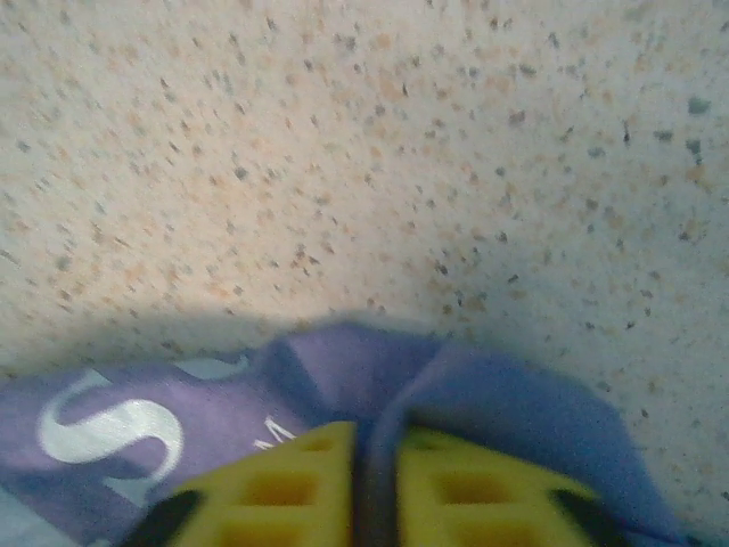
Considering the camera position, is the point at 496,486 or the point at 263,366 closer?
the point at 496,486

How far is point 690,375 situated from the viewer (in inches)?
3.83

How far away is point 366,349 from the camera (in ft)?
0.336

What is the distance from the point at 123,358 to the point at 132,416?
31 millimetres

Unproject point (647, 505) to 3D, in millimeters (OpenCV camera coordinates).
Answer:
(53, 43, 83)

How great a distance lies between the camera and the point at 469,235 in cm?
10.7

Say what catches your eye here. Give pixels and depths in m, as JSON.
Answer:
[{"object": "t-shirt", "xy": [342, 370], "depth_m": 0.102}]

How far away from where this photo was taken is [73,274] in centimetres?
13.1

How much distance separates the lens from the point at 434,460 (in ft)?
0.238

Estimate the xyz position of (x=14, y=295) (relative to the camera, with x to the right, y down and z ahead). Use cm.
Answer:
(-10.8, 0.5, 13.5)

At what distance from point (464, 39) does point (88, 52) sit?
0.109 metres

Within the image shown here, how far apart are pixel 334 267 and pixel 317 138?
0.034 m

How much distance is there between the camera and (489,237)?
0.349ft

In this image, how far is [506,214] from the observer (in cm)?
10.6

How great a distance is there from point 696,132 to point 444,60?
0.194ft

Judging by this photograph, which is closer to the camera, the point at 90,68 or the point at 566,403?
the point at 566,403

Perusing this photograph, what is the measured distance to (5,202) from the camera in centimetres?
13.6

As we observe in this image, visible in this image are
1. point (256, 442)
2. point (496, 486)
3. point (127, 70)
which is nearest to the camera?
point (496, 486)
